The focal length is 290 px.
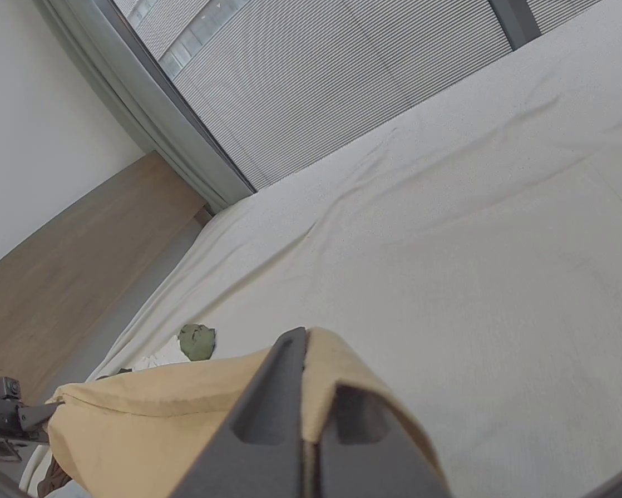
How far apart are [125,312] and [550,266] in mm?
1248

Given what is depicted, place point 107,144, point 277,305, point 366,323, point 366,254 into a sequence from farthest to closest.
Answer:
point 107,144, point 277,305, point 366,254, point 366,323

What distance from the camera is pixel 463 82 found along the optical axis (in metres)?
0.74

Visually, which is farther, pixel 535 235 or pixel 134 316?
pixel 134 316

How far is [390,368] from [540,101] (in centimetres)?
55.3

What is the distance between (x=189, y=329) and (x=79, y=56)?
57.82 inches

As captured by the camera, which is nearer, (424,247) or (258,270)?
(424,247)

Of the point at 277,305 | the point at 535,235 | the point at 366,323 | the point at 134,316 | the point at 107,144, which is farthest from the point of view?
the point at 107,144

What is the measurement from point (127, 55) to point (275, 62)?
0.70 meters

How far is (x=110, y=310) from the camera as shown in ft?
3.17

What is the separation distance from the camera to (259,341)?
0.48 m

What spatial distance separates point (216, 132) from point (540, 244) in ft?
4.61

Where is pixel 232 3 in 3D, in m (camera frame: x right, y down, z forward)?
(-0.336, -1.001, 0.890)

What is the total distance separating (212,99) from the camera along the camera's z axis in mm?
1209

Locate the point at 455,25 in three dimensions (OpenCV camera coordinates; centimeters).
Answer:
(55.1, -79.2, 78.2)

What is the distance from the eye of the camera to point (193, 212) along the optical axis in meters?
1.38

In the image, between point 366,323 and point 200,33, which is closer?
point 366,323

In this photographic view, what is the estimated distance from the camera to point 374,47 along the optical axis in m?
0.91

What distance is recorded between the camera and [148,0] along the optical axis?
923 millimetres

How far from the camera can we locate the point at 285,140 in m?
1.26

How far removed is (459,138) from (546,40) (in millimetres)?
529

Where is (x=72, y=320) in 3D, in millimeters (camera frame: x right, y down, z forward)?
(-813, 288, 832)

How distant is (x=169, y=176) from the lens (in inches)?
52.13
